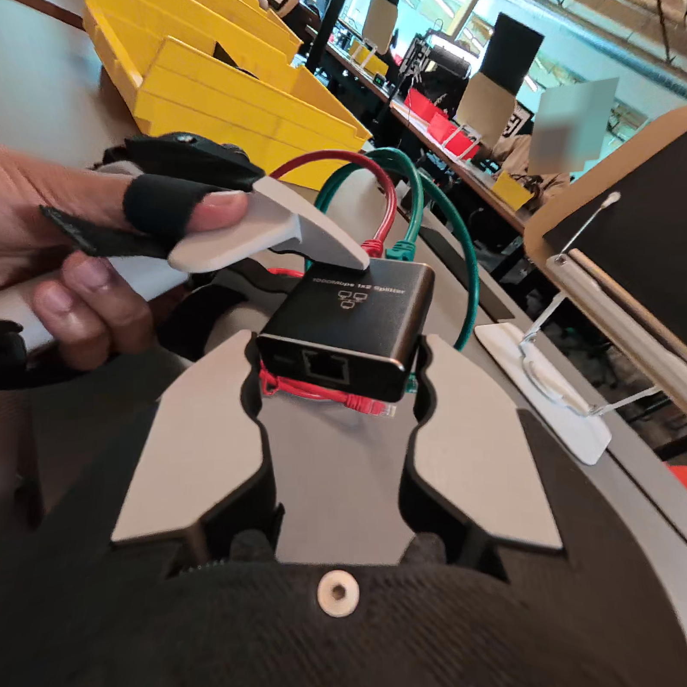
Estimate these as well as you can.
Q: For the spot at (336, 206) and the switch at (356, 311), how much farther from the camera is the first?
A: Subtracting the depth of the switch at (356, 311) from that of the spot at (336, 206) gives 419 millimetres.
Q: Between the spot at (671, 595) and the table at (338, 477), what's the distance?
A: A straight line from the spot at (671, 595) to the table at (338, 477) would be 382 millimetres long.
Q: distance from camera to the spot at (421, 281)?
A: The estimated depth of the spot at (421, 281) from the camera is 132 millimetres.
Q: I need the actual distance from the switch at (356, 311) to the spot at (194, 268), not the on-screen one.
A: The segment joining the switch at (356, 311) and the spot at (194, 268) has a length of 56 millimetres.
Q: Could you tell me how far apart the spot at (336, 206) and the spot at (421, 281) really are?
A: Measured point to point, the spot at (336, 206) and the spot at (421, 281) are 452 millimetres apart.
